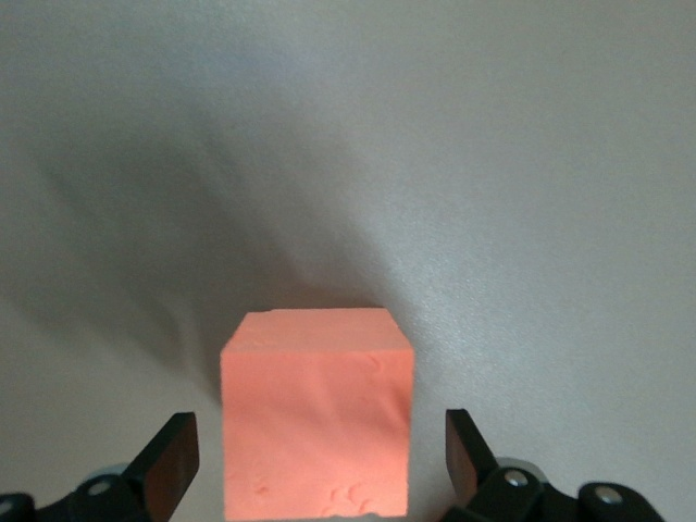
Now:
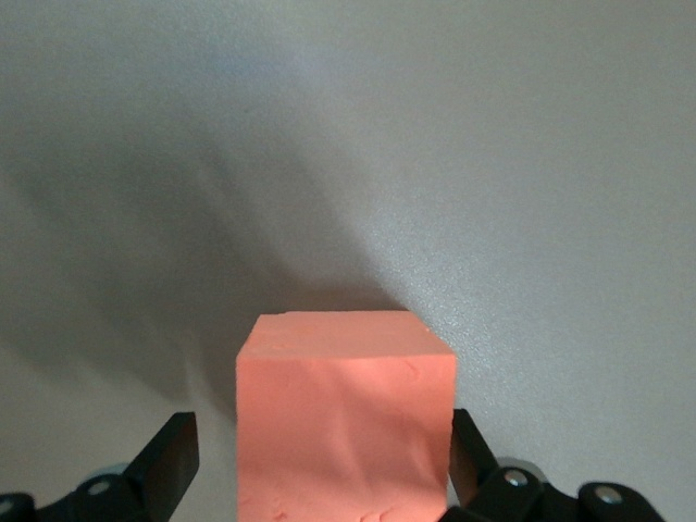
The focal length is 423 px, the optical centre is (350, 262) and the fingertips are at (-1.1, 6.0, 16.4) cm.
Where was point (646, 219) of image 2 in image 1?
[605, 221]
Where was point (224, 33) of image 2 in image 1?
[224, 29]
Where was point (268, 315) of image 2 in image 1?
[254, 313]
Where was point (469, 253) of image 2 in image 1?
[440, 254]
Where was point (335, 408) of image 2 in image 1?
[308, 396]
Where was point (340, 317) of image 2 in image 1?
[321, 314]
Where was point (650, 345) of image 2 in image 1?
[610, 338]
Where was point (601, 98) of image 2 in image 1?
[567, 104]
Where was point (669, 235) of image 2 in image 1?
[626, 237]
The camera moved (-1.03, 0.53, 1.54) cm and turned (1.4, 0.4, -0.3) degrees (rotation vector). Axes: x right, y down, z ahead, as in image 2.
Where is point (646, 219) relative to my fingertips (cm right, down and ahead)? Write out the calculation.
Match in image 1: (605, 221)
Lens distortion: small
Corrected for the turn = (605, 221) rotated by (-1.4, -0.4, 0.3) degrees = (601, 233)
Disparity in x = 601 − 646 = -45 px
Pixels from centre = 601 − 350 = 251 px
Depth = (focal length × move right − pixels from centre × move ahead) ÷ disparity = (423 × (-1.03) − 251 × 1.54) ÷ (-45) = (-435.69 − 386.54) ÷ (-45) = -822.23 ÷ (-45) = 18.3 cm
Right of the camera ≈ 13.0 cm
Down from the camera ≈ -1.9 cm
Offset = (right, down, depth) − fingertips = (13.0, -1.9, 18.3) − (-1.1, 6.0, 16.4) = (14.1, -7.9, 1.9) cm
Is that point where the fingertips would close? no
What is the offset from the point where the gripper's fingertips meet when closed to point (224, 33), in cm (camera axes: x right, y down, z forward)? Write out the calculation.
Match in image 1: (224, 29)
Lens distortion: small
Corrected for the turn = (224, 29) rotated by (-1.4, -0.4, 0.3) degrees = (224, 41)
Disparity in y = 41 − 33 = 8 px, too small to triangulate
Estimated depth ≈ 15.8 cm
Right of the camera ≈ -4.8 cm
Down from the camera ≈ -8.7 cm
Offset = (right, down, depth) − fingertips = (-4.8, -8.7, 15.8) − (-1.1, 6.0, 16.4) = (-3.7, -14.7, -0.6) cm
Is that point where the fingertips would close? no
